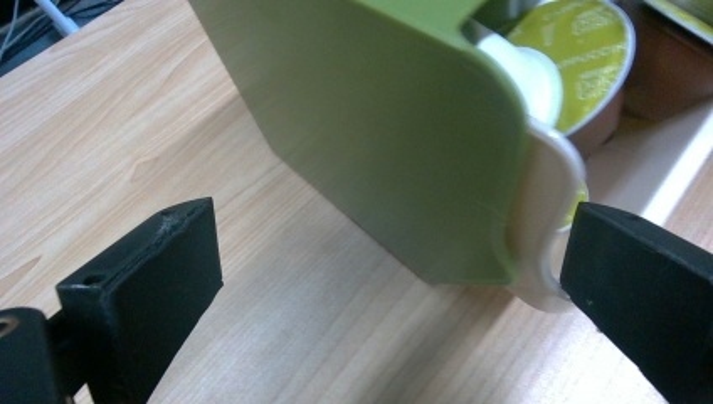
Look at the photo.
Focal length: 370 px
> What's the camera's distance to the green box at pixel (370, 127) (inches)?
Around 3.9 inches
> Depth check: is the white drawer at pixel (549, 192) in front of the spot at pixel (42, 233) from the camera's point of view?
Yes
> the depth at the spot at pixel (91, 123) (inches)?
Around 10.1 inches
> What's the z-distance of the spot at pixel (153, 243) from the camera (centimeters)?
Around 6.6 centimeters
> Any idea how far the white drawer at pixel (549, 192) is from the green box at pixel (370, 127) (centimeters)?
Around 4.8 centimeters
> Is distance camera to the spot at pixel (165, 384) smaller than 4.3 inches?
No
